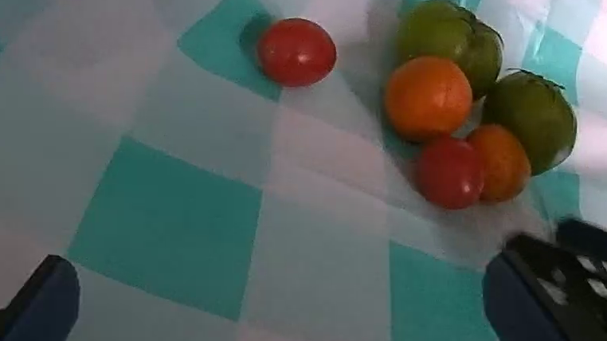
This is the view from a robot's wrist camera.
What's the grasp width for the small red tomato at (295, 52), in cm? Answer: Around 3.5 centimetres across.
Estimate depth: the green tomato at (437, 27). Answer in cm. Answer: The green tomato at (437, 27) sits about 25.8 centimetres away.
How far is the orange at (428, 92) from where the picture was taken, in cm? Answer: The depth is 22.9 centimetres.
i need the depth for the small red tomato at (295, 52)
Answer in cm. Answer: That's 22.6 centimetres.
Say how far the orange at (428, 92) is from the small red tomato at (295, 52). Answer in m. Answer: 0.066 metres
